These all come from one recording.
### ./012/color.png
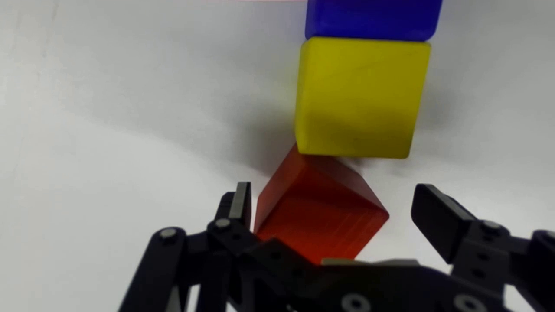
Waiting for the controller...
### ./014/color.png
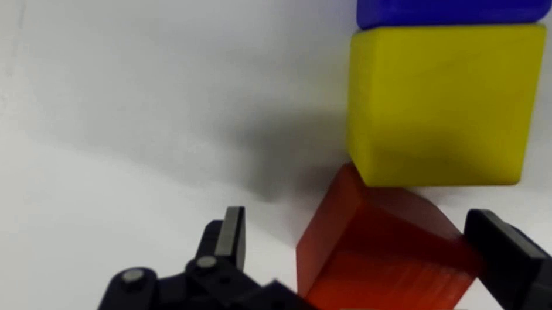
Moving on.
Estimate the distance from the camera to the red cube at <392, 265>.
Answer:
The red cube at <392, 265> sits about 13.6 centimeters away.
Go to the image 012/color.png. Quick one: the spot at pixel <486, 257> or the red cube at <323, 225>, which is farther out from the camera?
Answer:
The red cube at <323, 225> is deeper.
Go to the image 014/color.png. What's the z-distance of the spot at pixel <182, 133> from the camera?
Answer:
17.9 centimeters from the camera.
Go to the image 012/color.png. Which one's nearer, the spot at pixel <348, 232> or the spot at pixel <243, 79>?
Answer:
That would be the spot at pixel <348, 232>.
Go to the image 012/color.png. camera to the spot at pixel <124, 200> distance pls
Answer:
19.7 centimeters from the camera.
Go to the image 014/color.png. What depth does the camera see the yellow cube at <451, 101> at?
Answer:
About 12.3 centimeters from the camera.
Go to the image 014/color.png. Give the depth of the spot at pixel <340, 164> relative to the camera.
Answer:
18.0 centimeters from the camera.
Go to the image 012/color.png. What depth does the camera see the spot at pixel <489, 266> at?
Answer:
Close to 8.5 centimeters.
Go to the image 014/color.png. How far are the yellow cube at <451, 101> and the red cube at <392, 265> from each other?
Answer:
The distance is about 5.7 centimeters.
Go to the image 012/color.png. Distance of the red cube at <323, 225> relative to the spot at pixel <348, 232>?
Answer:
Close to 1.3 centimeters.
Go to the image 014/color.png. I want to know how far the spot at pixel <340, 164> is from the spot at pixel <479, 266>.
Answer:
They're about 6.9 centimeters apart.
